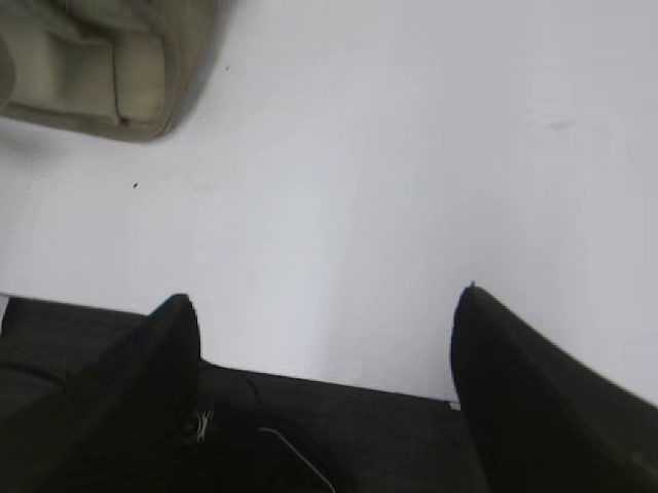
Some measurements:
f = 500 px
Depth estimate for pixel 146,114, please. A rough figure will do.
0.27 metres
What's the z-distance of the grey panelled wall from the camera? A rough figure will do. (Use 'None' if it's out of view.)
None
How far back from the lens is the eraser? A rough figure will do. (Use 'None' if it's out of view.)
None
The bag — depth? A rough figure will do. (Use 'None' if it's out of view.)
0.26 metres
